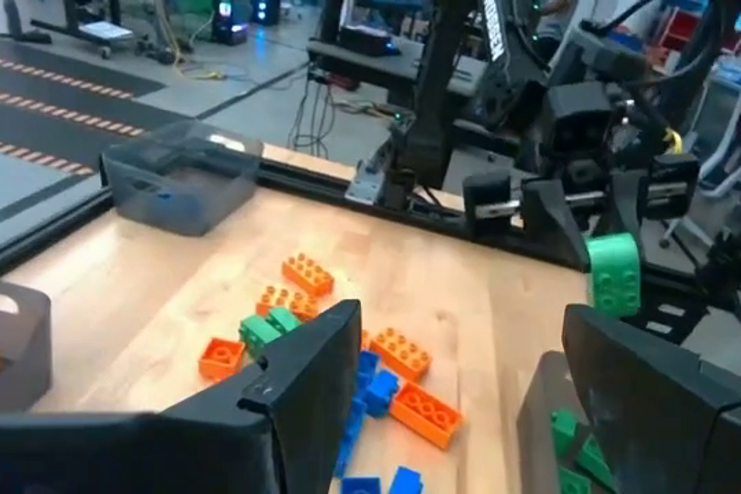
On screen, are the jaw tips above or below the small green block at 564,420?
The jaw tips appear above the small green block at 564,420 in the image.
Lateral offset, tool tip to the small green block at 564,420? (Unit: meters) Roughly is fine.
Best guess: 0.14 meters to the right.
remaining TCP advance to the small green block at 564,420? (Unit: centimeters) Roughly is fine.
27 centimeters along the approach axis.
